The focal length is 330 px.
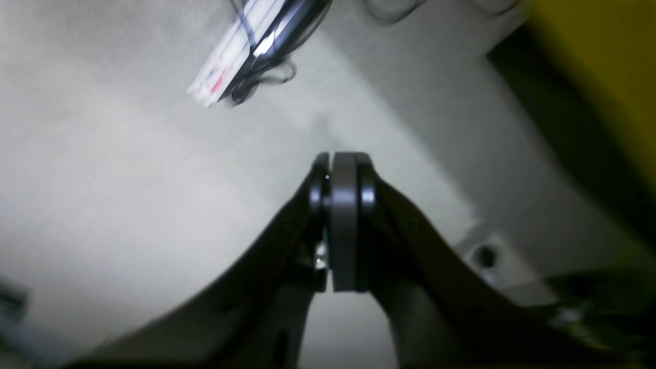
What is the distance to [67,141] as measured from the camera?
25.7 centimetres

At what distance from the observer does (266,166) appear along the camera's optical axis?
0.27m

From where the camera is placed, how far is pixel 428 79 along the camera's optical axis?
232 millimetres

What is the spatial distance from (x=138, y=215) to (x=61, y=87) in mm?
110

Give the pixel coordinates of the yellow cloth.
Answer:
[651,91]

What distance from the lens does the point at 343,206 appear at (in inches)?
3.66

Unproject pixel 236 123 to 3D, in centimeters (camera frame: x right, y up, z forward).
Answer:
(-6.8, 4.5, 25.1)

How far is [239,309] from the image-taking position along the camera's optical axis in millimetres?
58

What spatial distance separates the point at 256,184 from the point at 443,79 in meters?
0.17

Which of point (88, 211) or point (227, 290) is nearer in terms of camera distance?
point (227, 290)

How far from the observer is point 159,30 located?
0.22 meters

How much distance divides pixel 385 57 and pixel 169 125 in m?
0.17

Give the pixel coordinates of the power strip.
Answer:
[245, 37]

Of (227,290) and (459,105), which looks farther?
(459,105)

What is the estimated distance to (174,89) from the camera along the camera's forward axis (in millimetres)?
239

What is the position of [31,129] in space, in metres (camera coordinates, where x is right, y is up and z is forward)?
(-0.219, 0.041, 0.254)

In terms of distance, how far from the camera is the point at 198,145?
0.846ft

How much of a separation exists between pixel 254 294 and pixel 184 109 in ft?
0.71
